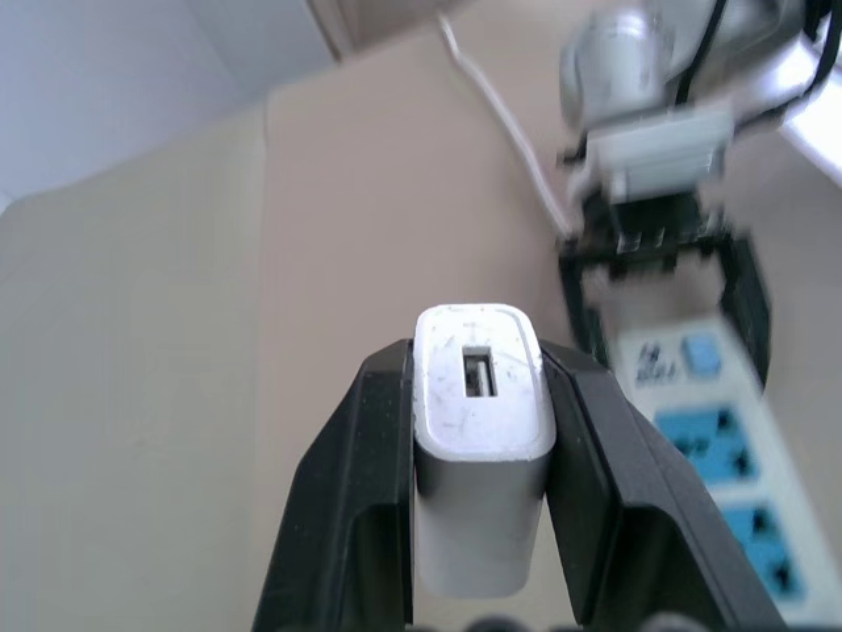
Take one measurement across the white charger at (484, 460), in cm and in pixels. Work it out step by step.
Physical size ~ 5.6 cm
Edges: (484, 304), (484, 597)
Apparent size = 597 - 304 = 293 px
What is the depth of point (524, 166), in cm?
39.8
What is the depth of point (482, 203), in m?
0.391
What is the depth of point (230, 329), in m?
0.406
